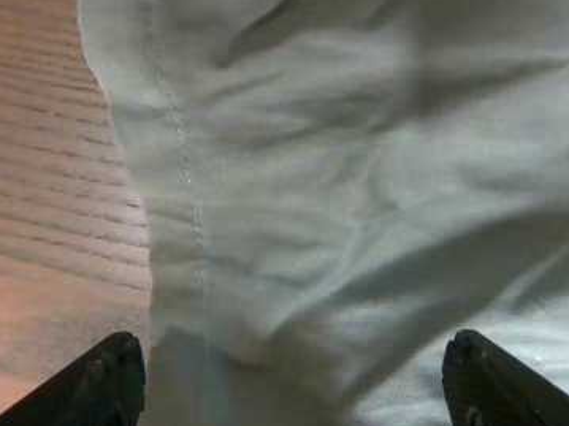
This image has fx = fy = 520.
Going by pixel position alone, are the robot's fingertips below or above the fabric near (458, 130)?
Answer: Below.
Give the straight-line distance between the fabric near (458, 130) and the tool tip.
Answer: Roughly 3 inches.
